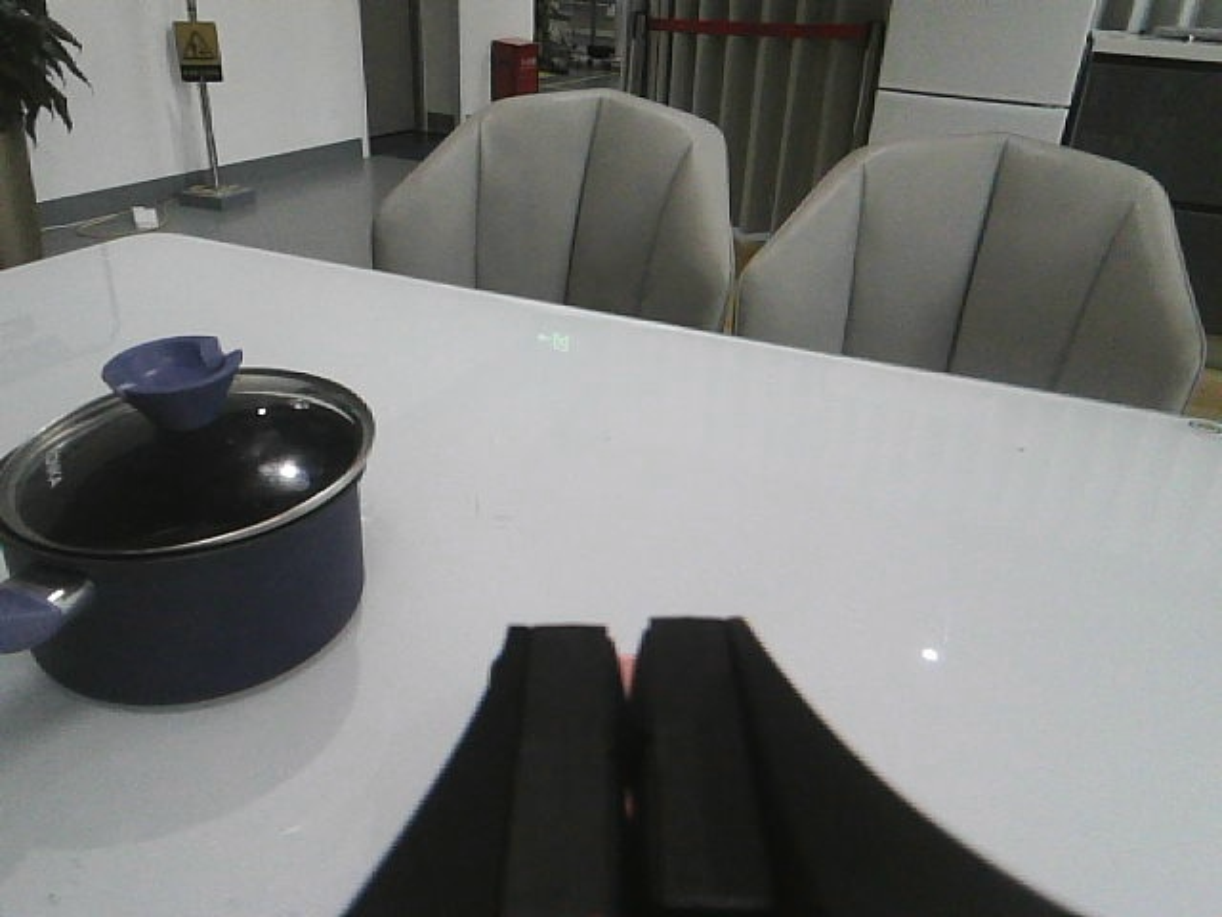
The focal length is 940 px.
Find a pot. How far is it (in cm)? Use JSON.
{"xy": [117, 562], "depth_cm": 38.8}
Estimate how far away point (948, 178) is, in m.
1.09
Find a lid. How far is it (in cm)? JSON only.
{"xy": [107, 482], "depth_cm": 45.6}
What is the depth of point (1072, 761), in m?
0.43
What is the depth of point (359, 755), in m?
0.41
